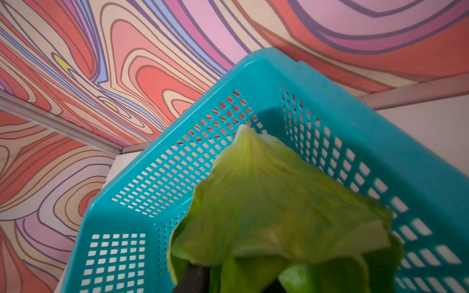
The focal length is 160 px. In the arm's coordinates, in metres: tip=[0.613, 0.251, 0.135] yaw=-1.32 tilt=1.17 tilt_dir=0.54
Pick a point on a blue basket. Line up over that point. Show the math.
Blue basket: pixel (254, 76)
Spot straight below the gripper: (242, 243)
Offset right in the picture ≈ 0.026 m
Offset up in the picture ≈ 0.144 m
Picture right, in the arm's axes = (cos(yaw), sin(yaw)) = (cos(-1.32), sin(-1.32)) = (0.248, -0.969)
Picture up, in the arm's axes = (-sin(yaw), cos(yaw)) = (0.969, 0.248)
Move = offset right × picture right + offset up × picture up = 0.026 × (0.248, -0.969) + 0.144 × (0.969, 0.248) = (0.146, 0.011) m
Goal = tip + move = (0.613, 0.251) + (0.146, 0.011) = (0.759, 0.262) m
Distance to move = √(0.146² + 0.011²) = 0.146 m
Lined up before the move (within 0.02 m)? 0.146 ≥ 0.02, so no
